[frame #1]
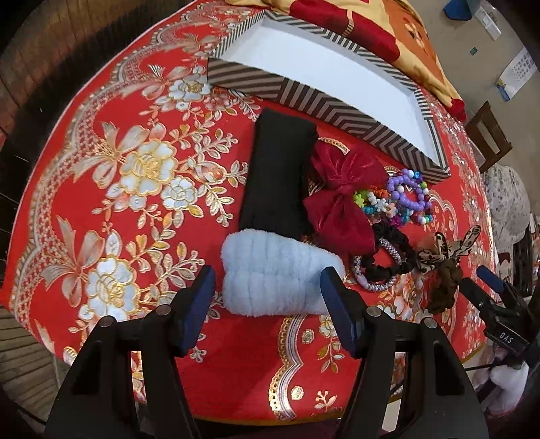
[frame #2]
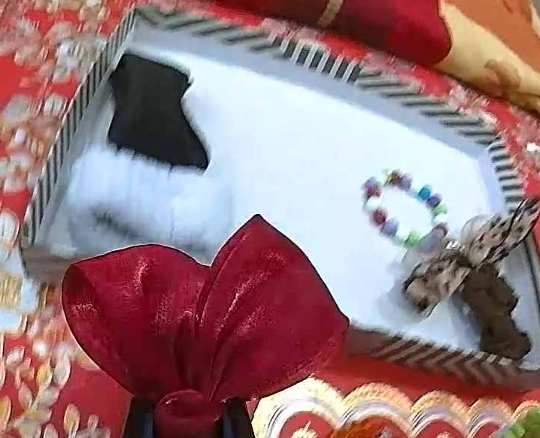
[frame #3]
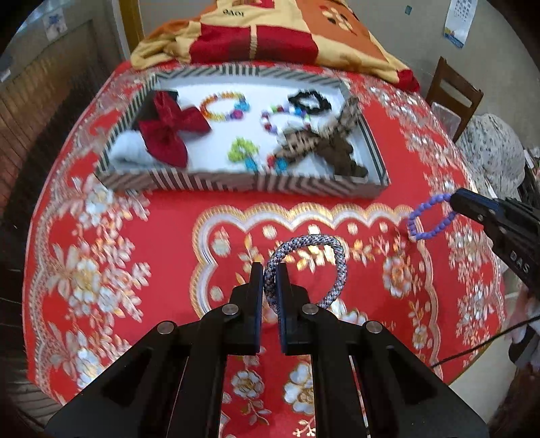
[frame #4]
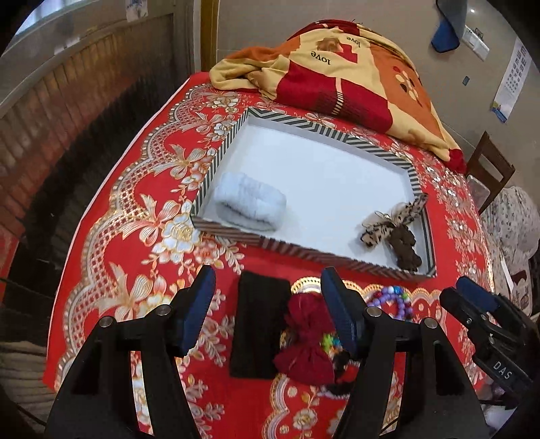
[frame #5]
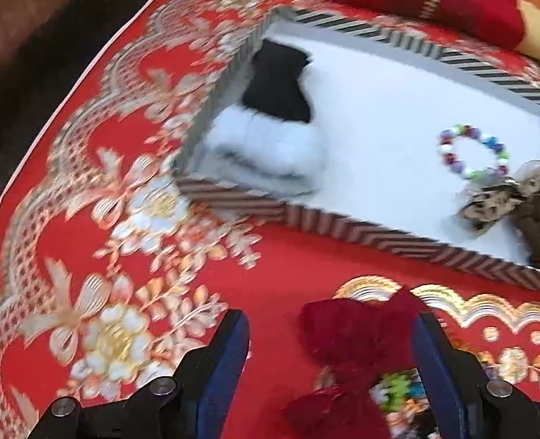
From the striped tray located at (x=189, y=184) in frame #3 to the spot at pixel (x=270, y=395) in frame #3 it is 21.7 centimeters.
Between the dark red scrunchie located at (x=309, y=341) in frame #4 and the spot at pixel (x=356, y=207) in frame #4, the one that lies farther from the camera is the spot at pixel (x=356, y=207) in frame #4.
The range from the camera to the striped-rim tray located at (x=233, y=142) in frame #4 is 29.9 centimeters.
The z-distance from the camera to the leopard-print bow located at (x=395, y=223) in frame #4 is 26.1 centimeters.
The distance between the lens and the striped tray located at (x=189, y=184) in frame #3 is 19.6 centimeters.
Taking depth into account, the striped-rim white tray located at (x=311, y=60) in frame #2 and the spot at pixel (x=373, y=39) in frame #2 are 14.0 centimeters apart.
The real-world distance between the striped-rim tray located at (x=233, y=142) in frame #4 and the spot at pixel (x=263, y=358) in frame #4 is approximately 28.5 centimeters.
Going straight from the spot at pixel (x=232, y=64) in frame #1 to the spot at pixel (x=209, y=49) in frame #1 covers 11.0 centimeters.
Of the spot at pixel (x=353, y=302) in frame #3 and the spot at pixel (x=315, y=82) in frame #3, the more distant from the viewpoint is the spot at pixel (x=315, y=82) in frame #3.
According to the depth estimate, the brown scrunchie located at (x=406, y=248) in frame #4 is 23.6 centimeters from the camera.
